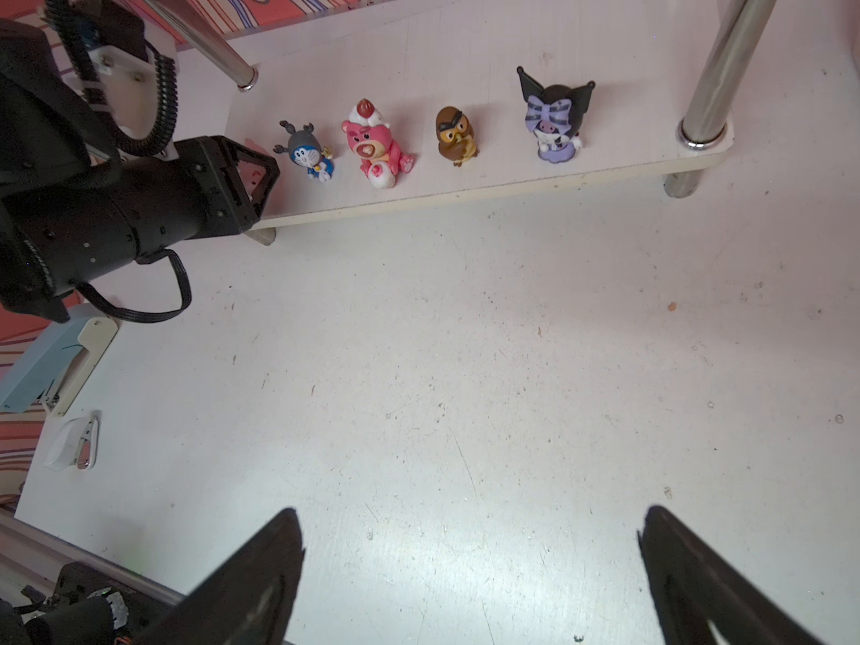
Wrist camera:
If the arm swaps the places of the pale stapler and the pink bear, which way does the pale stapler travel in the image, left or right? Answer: right
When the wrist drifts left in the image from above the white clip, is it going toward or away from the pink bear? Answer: away from
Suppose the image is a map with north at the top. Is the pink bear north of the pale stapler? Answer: yes
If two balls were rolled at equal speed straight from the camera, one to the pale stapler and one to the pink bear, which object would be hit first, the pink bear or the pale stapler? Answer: the pink bear
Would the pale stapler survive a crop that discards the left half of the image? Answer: no
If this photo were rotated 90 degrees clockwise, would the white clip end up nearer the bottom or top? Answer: top
